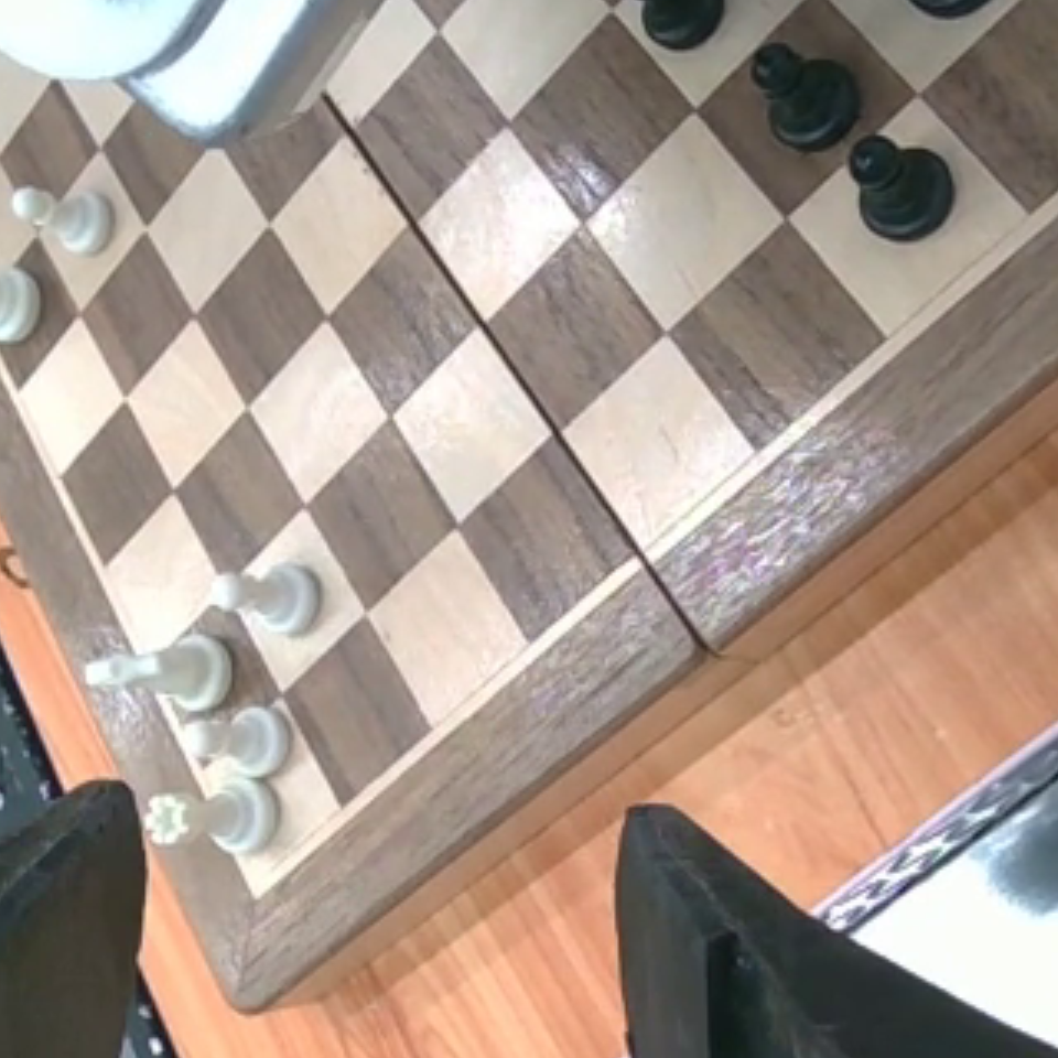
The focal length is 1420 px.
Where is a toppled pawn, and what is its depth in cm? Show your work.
Pixel: (183, 669)
Edges: (87, 672), (233, 672)
Size in pixels = 233 - 87 = 146 px
True size ≈ 3.4 cm
Distance = focal length × true size / size in pixels = 1420 × 3.4 / 146 = 33.1 cm
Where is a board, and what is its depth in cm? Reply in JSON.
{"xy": [507, 282], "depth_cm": 29.1}
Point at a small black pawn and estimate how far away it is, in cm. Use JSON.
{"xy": [904, 180], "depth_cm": 23.7}
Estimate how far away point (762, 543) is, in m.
0.257
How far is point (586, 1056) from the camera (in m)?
0.301
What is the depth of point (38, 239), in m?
0.380
